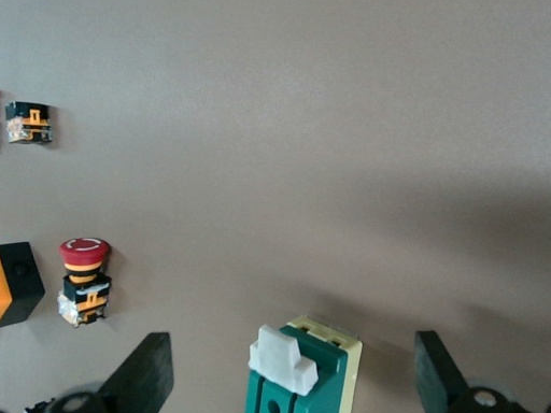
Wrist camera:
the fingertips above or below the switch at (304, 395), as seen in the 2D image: Above.
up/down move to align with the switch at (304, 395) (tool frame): 41 mm down.
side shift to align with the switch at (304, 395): 3 mm right.
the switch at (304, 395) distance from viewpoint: 201 mm.
